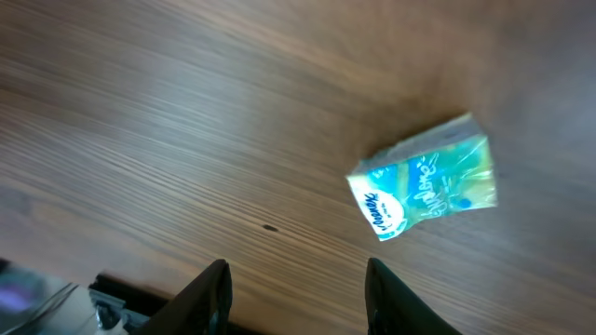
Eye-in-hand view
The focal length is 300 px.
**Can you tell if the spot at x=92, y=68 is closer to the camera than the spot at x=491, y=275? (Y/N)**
Y.

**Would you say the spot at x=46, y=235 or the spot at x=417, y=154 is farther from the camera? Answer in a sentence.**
Between the spot at x=46, y=235 and the spot at x=417, y=154, the more distant from the lens is the spot at x=46, y=235.

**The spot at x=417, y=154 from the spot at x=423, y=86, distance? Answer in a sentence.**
The segment joining the spot at x=417, y=154 and the spot at x=423, y=86 has a length of 37 mm.

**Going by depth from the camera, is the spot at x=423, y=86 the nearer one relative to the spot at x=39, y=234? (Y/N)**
Y.

